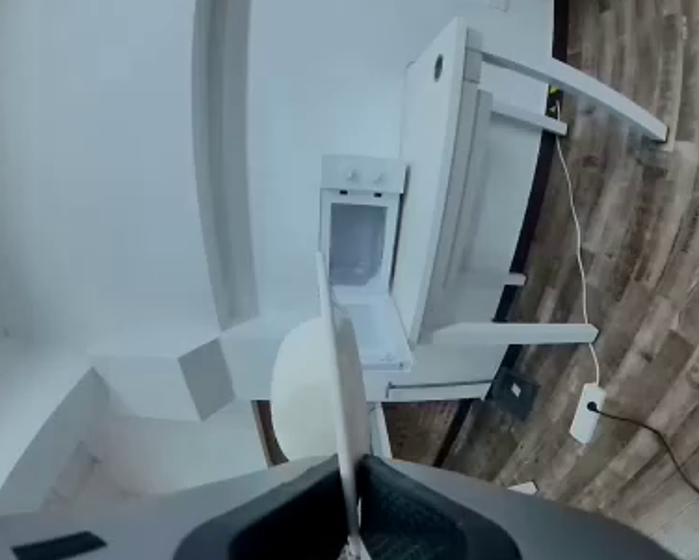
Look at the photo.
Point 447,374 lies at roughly 126.8 cm from the camera.
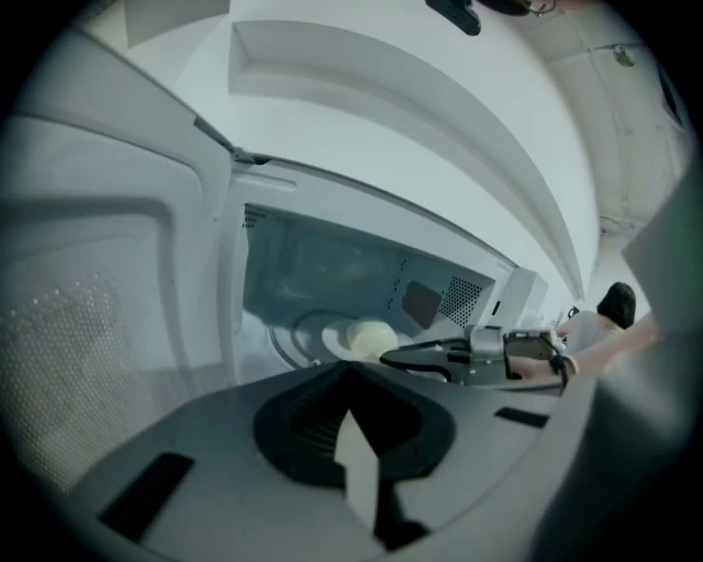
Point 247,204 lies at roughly 9.5 cm from the camera.
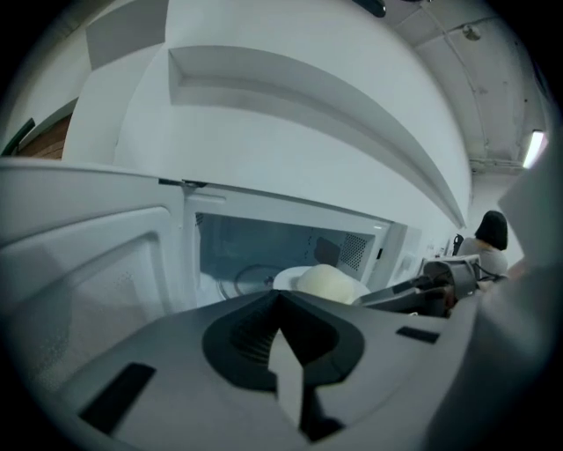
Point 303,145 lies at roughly 47.0 cm from the camera.
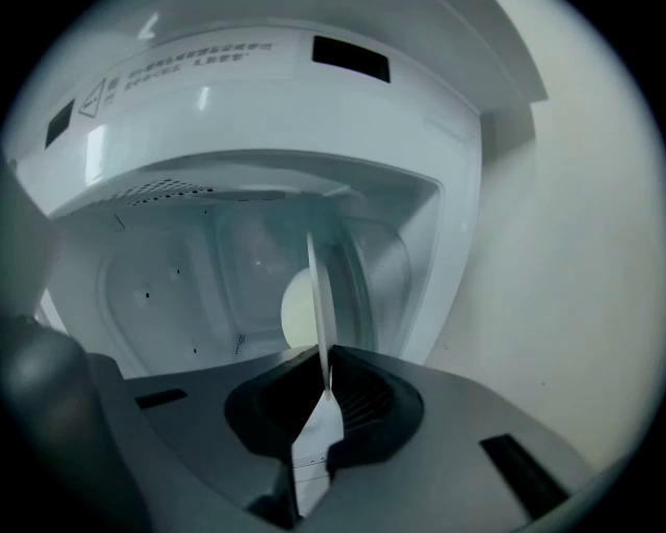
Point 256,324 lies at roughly 31.0 cm from the camera.
